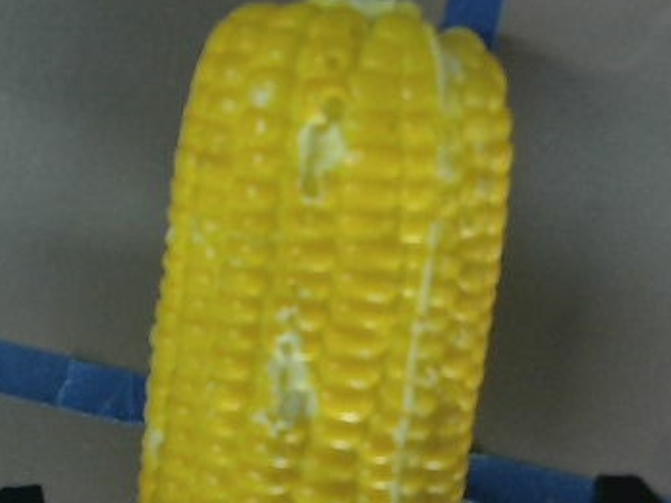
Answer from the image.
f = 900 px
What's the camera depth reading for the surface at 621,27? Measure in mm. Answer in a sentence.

The surface at 621,27 appears at a camera distance of 166 millimetres.

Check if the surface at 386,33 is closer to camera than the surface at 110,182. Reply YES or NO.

YES

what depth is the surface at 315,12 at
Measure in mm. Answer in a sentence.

The z-distance from the camera to the surface at 315,12 is 122 millimetres.

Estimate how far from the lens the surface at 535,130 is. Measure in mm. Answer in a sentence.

In this image, the depth of the surface at 535,130 is roughly 169 millimetres.

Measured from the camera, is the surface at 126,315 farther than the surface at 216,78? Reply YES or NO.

YES

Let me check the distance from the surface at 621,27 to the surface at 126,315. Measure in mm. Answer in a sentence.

The vector from the surface at 621,27 to the surface at 126,315 has a length of 106 millimetres.

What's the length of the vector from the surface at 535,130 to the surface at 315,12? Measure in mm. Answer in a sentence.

The distance separating the surface at 535,130 and the surface at 315,12 is roughly 62 millimetres.

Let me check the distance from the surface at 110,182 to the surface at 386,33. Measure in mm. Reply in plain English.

Straight-line distance, the surface at 110,182 to the surface at 386,33: 69 millimetres.

